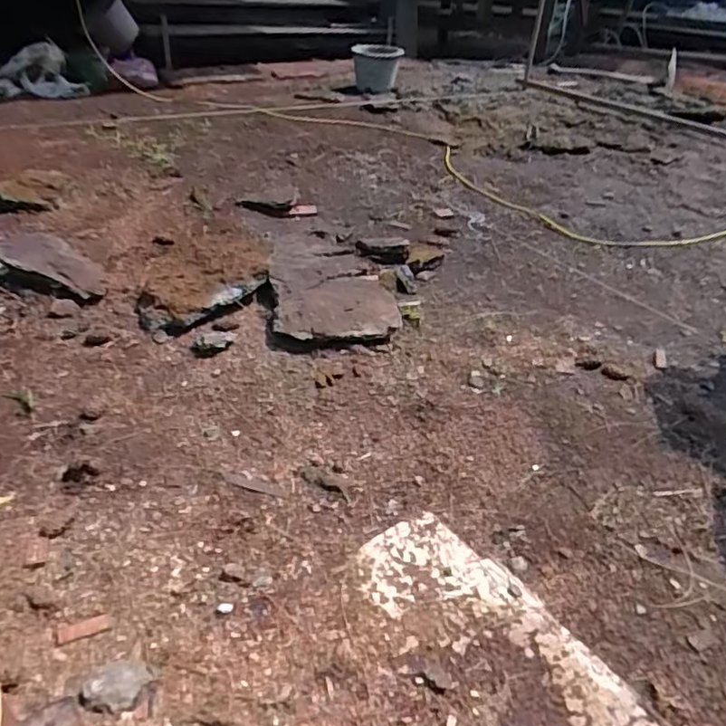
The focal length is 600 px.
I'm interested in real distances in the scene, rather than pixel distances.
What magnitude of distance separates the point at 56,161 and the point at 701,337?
7.011 ft

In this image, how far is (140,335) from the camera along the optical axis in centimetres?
128.0

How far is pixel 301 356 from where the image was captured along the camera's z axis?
122.4 cm

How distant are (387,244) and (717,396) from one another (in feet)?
2.813

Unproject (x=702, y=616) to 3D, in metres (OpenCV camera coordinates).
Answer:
(0.458, 0.344, 0.829)

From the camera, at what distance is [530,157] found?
2.348 metres

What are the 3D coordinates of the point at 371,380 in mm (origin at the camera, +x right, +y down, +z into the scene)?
(15, 35, 1180)

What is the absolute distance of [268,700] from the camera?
2.284 ft

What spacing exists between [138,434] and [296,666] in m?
0.495

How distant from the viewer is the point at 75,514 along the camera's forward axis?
2.862ft

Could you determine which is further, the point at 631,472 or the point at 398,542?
the point at 631,472

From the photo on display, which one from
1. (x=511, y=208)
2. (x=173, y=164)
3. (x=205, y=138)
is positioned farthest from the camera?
(x=205, y=138)

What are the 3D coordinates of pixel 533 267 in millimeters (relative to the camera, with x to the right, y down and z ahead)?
(452, -255, 1626)

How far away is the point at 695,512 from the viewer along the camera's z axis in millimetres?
958

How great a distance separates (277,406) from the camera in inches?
43.53

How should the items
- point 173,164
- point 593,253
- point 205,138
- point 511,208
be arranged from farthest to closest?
point 205,138 → point 173,164 → point 511,208 → point 593,253

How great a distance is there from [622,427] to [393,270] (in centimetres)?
65.6

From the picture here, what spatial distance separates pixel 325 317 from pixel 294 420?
0.909ft

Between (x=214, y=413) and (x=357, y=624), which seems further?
(x=214, y=413)

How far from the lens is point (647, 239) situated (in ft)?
5.983

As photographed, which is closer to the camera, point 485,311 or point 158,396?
point 158,396

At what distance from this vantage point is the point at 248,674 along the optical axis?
0.719 meters

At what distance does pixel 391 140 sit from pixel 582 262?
1.082 meters
